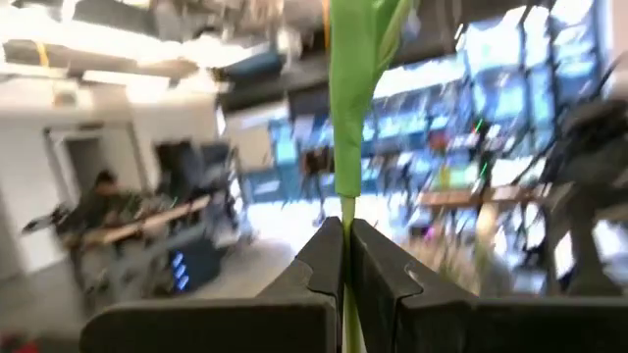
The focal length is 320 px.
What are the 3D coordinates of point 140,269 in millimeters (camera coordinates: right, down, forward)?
(-1835, 931, 3279)

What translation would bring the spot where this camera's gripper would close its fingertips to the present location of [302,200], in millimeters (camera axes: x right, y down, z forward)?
(-239, 307, 4879)

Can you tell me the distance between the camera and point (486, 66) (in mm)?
3951

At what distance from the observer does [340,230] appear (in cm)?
9.5

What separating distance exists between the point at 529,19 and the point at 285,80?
128.16 inches

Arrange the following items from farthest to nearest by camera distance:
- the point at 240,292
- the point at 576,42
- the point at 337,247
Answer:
the point at 576,42, the point at 240,292, the point at 337,247

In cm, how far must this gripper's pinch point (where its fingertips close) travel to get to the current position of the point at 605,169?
38.8

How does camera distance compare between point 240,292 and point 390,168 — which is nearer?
point 240,292

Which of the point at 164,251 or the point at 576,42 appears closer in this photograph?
the point at 164,251

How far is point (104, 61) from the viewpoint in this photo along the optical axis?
3579 millimetres

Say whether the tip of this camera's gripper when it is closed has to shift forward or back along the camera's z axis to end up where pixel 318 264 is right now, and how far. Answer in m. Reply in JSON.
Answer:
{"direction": "back", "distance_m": 0.038}

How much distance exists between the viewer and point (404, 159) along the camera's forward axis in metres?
4.351

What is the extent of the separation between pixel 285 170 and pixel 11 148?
335.0cm

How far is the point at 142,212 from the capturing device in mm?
3297

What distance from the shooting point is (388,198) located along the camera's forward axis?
4.473 m

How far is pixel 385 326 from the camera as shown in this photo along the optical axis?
0.066 meters

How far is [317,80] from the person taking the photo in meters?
4.778

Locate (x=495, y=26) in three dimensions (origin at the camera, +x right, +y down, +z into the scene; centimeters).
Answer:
(219.2, -188.6, 388.4)

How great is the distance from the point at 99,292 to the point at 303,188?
2863mm

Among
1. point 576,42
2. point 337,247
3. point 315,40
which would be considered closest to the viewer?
point 337,247

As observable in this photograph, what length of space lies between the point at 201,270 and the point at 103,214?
44.68 inches

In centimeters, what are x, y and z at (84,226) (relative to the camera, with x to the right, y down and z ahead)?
(-227.1, 46.3, 307.5)

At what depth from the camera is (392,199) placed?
443.2 centimetres

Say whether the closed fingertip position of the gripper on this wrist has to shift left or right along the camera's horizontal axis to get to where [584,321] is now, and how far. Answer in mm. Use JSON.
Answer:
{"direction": "right", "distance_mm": 20}

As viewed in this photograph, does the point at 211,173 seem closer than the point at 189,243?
No

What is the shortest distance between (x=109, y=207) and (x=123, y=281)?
82.1 cm

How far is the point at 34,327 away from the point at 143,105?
8.980 ft
